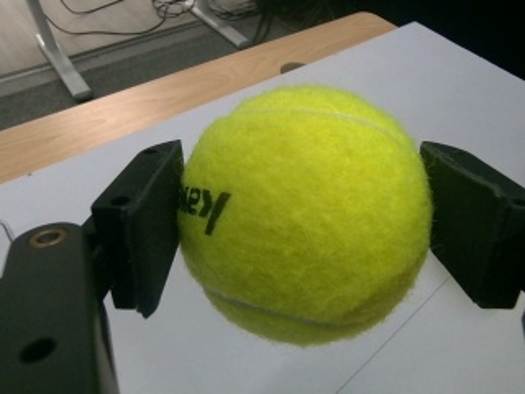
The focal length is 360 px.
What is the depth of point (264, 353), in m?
0.241
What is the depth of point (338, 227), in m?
0.079
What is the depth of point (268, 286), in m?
0.085
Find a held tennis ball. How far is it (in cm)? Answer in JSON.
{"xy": [304, 212], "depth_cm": 7.9}
